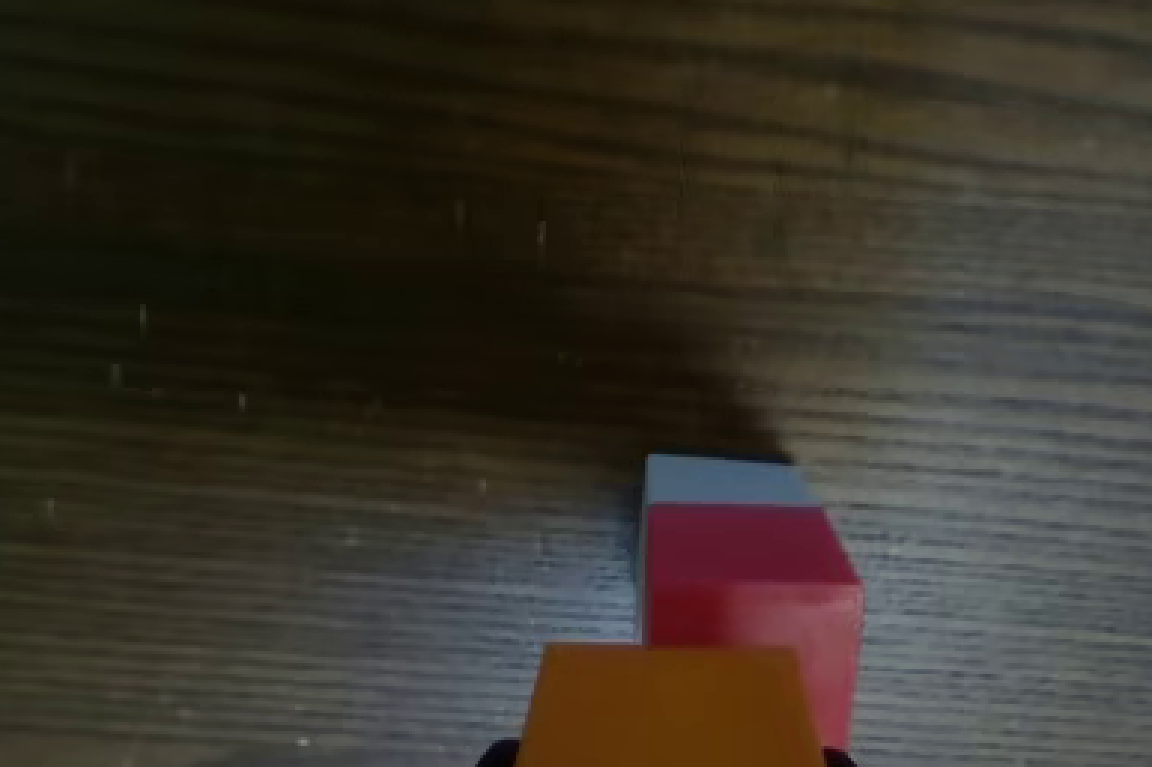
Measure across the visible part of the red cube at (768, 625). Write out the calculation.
Actual span ≈ 2.6 cm
Endpoints: (647, 620), (862, 629)
Span in pixels = √((862 − 647)² + (629 − 620)²) = 215 px
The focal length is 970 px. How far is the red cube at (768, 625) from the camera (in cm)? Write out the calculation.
Distance = focal length × actual span ÷ span in pixels = 970 × 2.6 ÷ 215 = 11.7 cm
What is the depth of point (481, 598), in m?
0.170
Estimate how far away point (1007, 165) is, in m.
0.152
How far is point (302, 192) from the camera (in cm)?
15.0
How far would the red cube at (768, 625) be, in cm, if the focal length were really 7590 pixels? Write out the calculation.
Distance = focal length × actual span ÷ span in pixels = 7590 × 2.6 ÷ 215 = 91.8 cm
